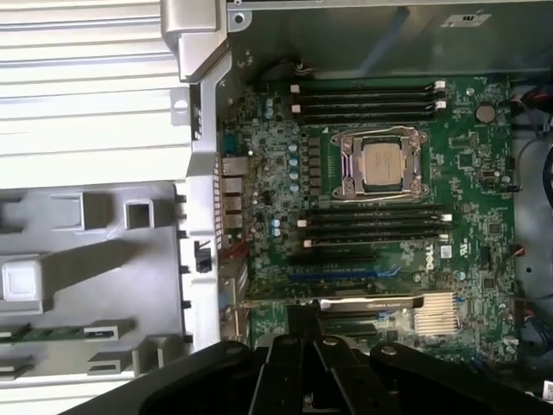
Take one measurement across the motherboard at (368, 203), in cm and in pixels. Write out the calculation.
True span ≈ 28.1 cm
Edge pixels: (368, 79), (368, 346)
Span in the image = 346 − 79 = 267 px
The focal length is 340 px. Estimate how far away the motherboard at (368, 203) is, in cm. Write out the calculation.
Depth = focal length × true span / span in the image = 340 × 28.1 / 267 = 35.8 cm
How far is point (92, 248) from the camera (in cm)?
31.5
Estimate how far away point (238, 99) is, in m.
0.355
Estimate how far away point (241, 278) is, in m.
0.293
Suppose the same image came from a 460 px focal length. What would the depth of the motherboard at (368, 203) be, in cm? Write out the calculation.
Depth = focal length × true span / span in the image = 460 × 28.1 / 267 = 48.4 cm
